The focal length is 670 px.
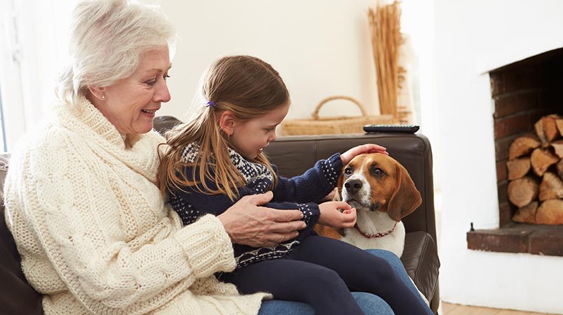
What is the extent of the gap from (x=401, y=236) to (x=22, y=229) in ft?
3.58

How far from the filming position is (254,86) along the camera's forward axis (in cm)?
153

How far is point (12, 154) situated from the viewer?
138cm

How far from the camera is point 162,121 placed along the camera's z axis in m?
2.21

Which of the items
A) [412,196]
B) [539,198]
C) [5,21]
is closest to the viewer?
[412,196]

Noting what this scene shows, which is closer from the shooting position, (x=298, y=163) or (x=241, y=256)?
(x=241, y=256)

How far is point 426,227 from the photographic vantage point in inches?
87.0

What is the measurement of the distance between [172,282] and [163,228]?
0.18 m

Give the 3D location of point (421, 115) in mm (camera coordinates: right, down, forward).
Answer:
(1209, -362, 5746)

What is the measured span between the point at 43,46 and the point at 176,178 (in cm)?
147

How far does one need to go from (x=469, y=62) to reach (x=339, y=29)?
1703mm

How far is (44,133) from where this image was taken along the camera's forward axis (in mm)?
1334

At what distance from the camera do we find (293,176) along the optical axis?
227 centimetres

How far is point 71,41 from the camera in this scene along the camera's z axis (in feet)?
4.56

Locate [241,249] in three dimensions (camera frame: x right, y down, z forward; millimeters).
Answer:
(-90, 204, 1485)

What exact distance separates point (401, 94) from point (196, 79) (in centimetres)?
256

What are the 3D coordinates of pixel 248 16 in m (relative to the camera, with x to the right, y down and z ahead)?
(-0.18, -0.75, 3.57)

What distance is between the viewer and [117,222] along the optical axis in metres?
1.34

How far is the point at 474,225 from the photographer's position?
3.02 meters

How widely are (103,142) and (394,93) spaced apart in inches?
146

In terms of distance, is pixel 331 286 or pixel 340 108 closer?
pixel 331 286

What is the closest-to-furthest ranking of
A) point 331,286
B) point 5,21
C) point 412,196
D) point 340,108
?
1. point 331,286
2. point 412,196
3. point 5,21
4. point 340,108

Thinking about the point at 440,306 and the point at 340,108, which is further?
the point at 340,108
